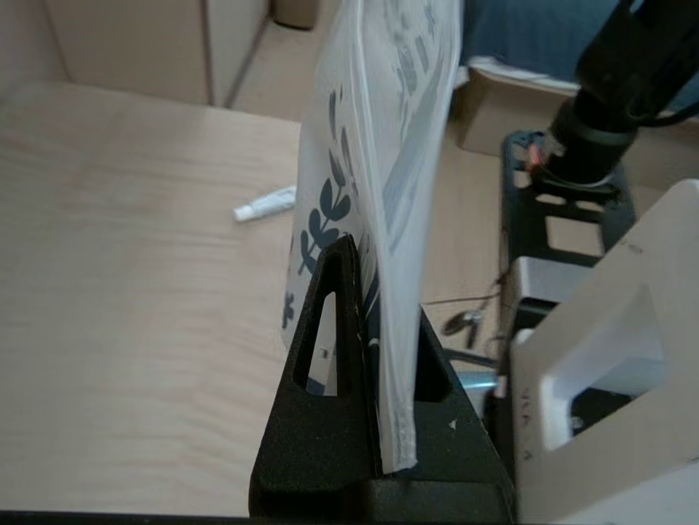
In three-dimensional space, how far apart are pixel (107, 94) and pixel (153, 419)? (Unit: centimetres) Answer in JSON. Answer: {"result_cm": 30.5}
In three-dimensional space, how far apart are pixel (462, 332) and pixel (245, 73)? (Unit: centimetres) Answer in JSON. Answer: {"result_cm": 142.0}
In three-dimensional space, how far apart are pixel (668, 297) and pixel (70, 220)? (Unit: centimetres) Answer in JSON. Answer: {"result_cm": 38.0}
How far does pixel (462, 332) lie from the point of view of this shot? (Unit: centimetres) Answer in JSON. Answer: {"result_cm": 64.4}
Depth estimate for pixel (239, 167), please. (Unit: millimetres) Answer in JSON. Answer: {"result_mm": 383}
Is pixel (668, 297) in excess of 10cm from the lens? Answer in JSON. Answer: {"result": true}
